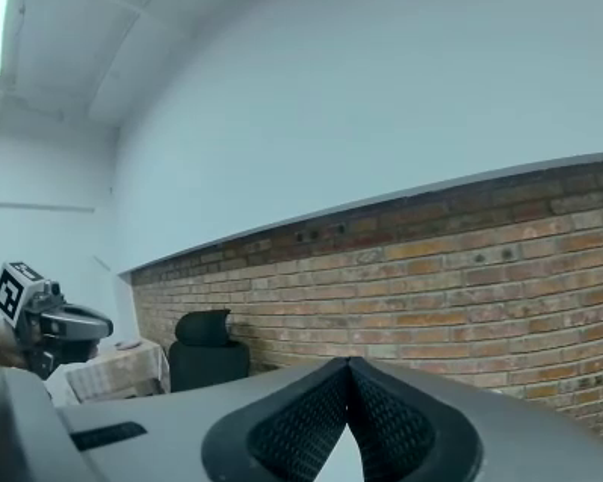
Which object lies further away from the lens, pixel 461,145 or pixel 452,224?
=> pixel 452,224
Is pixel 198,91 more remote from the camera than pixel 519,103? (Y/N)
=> Y
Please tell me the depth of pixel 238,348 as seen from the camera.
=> 961 mm
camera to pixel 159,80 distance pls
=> 1702 mm
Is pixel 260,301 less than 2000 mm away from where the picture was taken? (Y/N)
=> Y
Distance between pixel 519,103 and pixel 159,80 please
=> 2502 mm
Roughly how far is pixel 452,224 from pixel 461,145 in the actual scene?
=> 246 mm
